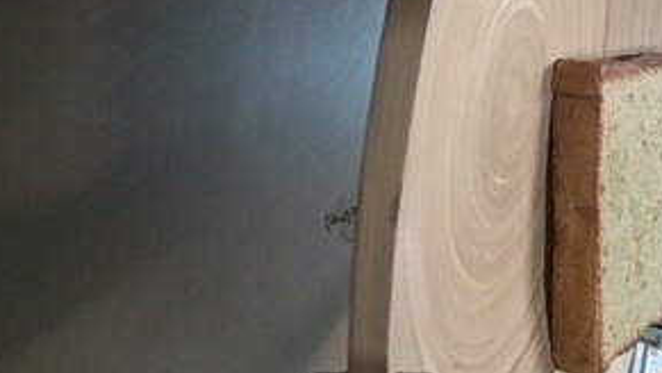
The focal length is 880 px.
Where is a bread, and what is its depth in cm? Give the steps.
Pixel: (644, 126)
Endpoints: (642, 331), (647, 56)
Apparent size = sqrt((647 - 642)^2 + (331 - 56)^2) = 275 px
Real size: about 9.3 cm
Distance from the camera = focal length * real size / apparent size = 880 * 9.3 / 275 = 29.8 cm
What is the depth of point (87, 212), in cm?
21.5
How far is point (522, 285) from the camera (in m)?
0.262
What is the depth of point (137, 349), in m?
0.245
